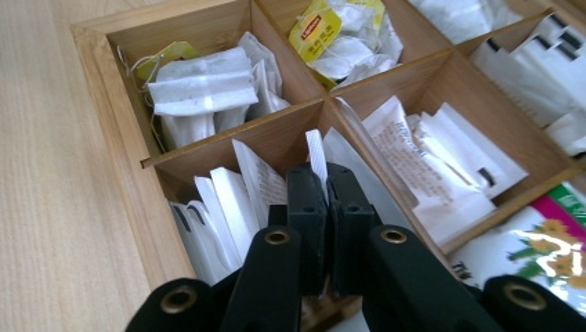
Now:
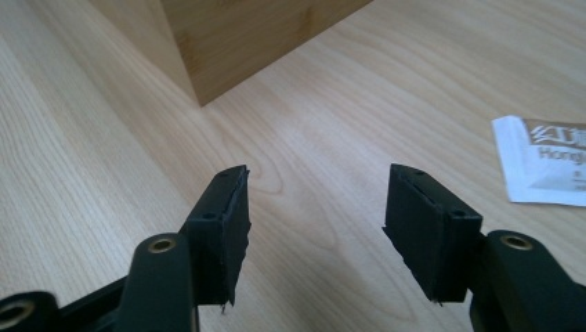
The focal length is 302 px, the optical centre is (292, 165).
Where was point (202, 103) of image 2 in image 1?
out of view
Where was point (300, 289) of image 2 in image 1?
out of view
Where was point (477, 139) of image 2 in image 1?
out of view
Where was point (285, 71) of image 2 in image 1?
out of view
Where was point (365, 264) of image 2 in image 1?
out of view
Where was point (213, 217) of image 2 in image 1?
on the gripper
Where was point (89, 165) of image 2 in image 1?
out of view
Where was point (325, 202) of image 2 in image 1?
out of view
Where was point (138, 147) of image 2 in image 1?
out of view
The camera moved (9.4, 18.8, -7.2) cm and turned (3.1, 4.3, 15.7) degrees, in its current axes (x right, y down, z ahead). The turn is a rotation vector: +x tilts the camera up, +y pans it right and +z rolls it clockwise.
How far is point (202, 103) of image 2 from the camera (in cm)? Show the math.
Match in image 1: out of view, so can't triangulate
Estimated depth: about 17.0 cm
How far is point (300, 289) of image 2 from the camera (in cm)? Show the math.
Match in image 1: out of view, so can't triangulate
Estimated depth: about 12.2 cm
